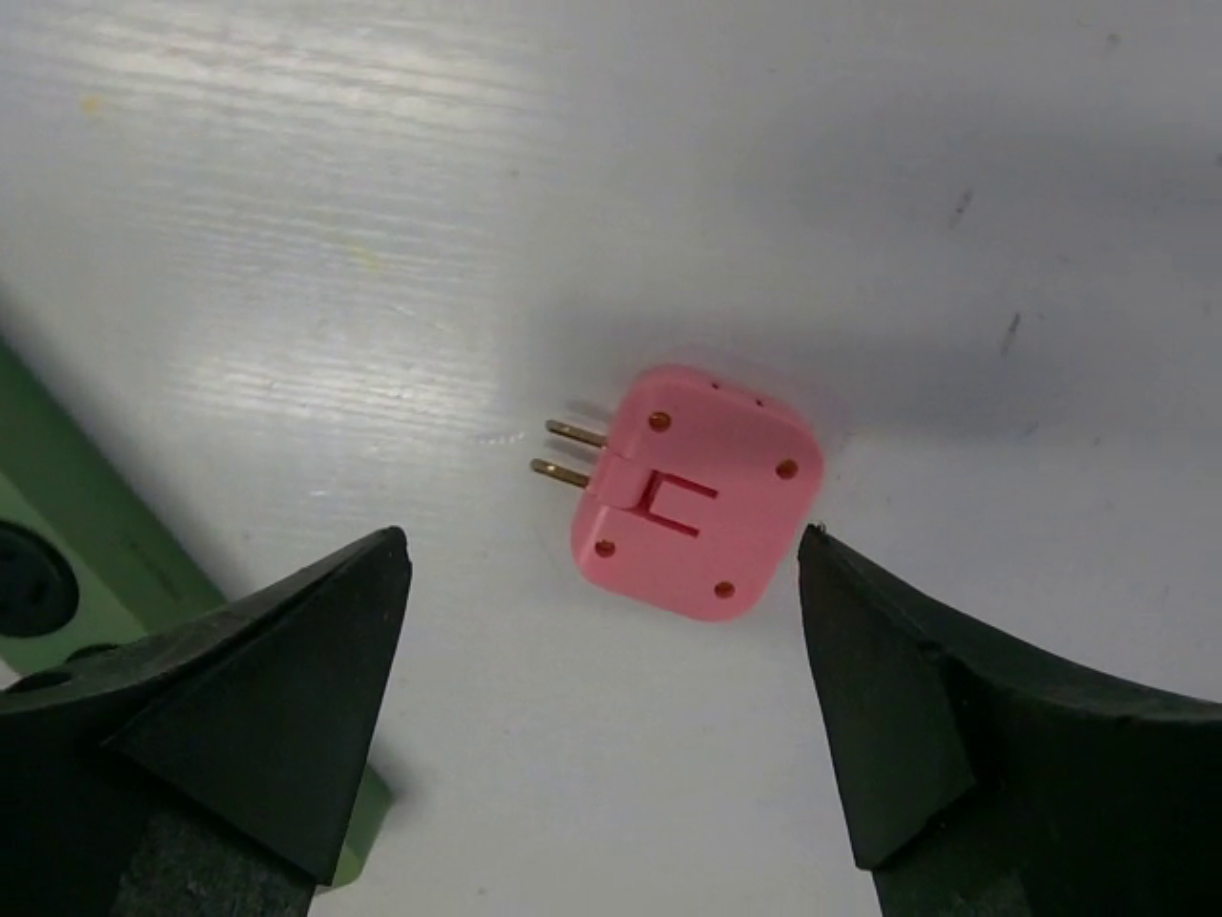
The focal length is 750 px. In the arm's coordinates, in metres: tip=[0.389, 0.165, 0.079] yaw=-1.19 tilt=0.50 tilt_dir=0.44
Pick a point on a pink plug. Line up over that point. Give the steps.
Pink plug: pixel (707, 478)
Where the gripper would land: (614, 452)
Error right in the image ≈ 0.024 m
Error up in the image ≈ -0.007 m
Image right, in the arm's axes = (cos(yaw), sin(yaw)) = (cos(-1.19), sin(-1.19)) = (0.372, -0.928)
Image up, in the arm's axes = (-sin(yaw), cos(yaw)) = (0.928, 0.372)
Move = error right · image right + error up · image up = 0.024 · (0.372, -0.928) + (-0.007) · (0.928, 0.372) = (0.002, -0.025) m
New position = tip + move = (0.389, 0.165) + (0.002, -0.025) = (0.391, 0.140) m
Length of the move = √(0.002² + (-0.025)²) = 0.025 m
Lined up already (within 0.02 m)? 0.025 ≥ 0.02, so no
